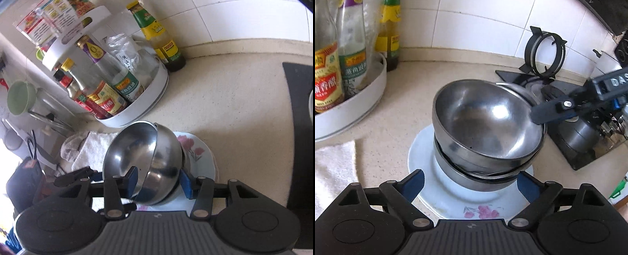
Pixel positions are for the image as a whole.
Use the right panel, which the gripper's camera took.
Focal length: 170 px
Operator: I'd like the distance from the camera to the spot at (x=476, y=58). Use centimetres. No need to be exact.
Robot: ~55 cm
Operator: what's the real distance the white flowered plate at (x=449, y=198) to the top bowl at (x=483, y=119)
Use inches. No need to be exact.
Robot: ~4 in
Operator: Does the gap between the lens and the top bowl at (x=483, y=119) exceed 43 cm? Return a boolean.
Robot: false
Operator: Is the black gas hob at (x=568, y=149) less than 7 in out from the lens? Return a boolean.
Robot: false
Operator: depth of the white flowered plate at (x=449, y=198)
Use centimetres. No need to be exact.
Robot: ~18 cm
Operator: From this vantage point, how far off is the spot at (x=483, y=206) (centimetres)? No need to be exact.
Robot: ~18 cm
